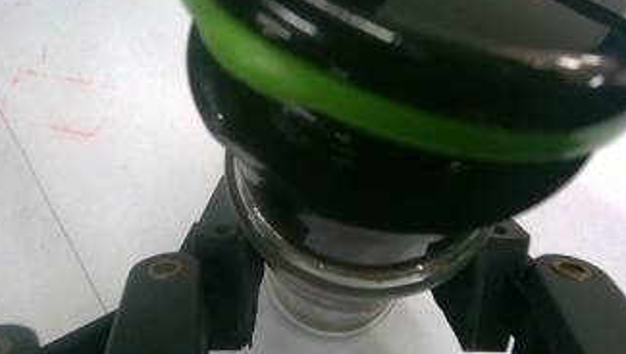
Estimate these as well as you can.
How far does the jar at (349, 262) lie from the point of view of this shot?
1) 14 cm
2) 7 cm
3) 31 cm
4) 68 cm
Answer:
2)
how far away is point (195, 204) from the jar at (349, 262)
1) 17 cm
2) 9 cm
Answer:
2)
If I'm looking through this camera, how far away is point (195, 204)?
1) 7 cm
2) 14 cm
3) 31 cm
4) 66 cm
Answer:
2)
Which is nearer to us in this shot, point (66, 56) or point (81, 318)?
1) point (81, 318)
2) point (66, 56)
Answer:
1)
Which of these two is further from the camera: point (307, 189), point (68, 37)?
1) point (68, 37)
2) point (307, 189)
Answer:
1)
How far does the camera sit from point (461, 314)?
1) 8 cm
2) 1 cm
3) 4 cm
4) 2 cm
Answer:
1)
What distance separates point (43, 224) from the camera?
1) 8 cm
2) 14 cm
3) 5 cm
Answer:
2)
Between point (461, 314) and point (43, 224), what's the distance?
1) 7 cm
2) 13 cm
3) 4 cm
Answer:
2)
